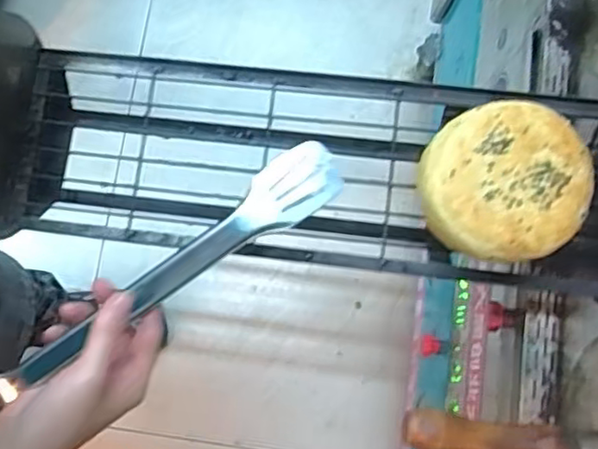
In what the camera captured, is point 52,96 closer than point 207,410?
Yes

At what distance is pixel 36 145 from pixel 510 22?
53.5cm

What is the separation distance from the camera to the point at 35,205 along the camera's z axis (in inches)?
21.65

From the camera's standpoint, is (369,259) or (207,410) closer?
(369,259)

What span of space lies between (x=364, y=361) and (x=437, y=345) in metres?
0.334

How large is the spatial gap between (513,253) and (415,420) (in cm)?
13.6

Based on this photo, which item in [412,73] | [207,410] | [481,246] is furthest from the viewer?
[412,73]

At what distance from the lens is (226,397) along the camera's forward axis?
1156 mm

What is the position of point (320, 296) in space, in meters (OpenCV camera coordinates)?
(0.039, 0.133, 1.198)

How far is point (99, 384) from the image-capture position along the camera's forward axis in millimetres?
404

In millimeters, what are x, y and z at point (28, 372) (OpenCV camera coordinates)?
(-184, 101, 432)

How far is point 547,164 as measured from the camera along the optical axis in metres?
0.469

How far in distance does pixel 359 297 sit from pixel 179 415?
1.259ft

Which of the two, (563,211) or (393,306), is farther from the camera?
(393,306)

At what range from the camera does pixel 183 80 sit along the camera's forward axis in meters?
0.562

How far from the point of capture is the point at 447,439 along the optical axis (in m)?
0.459

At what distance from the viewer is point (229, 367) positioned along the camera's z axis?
1161mm

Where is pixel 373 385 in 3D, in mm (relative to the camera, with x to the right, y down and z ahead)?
(133, 289, 1173)

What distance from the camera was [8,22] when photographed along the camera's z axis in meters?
0.559

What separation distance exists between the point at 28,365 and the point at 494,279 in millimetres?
359

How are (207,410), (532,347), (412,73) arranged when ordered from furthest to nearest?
(412,73), (207,410), (532,347)

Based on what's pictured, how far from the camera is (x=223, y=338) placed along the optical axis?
3.815 feet

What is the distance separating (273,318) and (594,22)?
74.4 centimetres
